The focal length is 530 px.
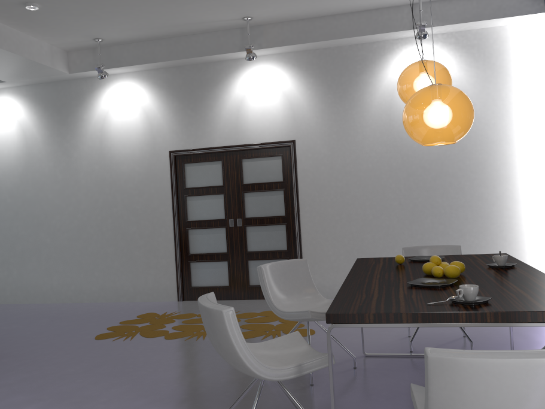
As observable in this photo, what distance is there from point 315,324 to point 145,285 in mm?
2933

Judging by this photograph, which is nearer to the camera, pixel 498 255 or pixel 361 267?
pixel 498 255

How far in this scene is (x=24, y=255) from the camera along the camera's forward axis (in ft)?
25.6

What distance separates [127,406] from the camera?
11.4ft

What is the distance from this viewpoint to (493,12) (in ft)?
19.8

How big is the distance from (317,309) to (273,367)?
1.47 m

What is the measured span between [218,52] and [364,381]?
4606mm

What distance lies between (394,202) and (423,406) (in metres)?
4.79

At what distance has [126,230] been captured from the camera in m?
7.42

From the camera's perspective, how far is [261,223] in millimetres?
7006

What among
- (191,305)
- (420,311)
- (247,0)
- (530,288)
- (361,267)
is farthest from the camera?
(191,305)

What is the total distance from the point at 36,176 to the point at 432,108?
665cm

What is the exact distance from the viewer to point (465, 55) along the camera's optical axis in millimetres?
6382

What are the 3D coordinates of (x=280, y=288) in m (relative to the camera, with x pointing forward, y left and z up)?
(4.13, -0.06, -0.65)

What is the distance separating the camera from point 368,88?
21.8ft

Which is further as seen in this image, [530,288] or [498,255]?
[498,255]

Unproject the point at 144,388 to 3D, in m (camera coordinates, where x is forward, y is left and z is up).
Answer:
(3.82, 0.92, -1.32)

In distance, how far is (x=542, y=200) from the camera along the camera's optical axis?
245 inches

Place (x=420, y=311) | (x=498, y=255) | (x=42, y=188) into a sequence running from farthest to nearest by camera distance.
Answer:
1. (x=42, y=188)
2. (x=498, y=255)
3. (x=420, y=311)

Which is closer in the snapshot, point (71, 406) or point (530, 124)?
point (71, 406)

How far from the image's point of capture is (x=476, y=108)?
6.37m

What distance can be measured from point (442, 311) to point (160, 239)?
5566 millimetres

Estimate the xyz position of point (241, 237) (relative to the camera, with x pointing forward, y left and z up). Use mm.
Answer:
(7069, 406, -437)
